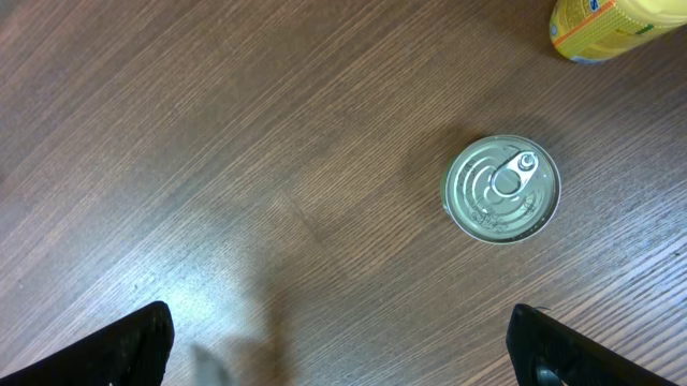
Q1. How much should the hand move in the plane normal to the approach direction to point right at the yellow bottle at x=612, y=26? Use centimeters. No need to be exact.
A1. 15 centimeters to the right / 8 centimeters up

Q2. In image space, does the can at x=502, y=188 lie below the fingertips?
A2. no

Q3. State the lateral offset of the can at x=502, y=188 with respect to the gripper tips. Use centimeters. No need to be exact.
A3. 11 centimeters to the right

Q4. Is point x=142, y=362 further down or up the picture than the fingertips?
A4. down

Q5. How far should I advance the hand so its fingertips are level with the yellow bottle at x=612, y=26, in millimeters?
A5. 142 millimeters

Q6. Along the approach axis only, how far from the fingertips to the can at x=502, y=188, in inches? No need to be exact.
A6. 6 inches

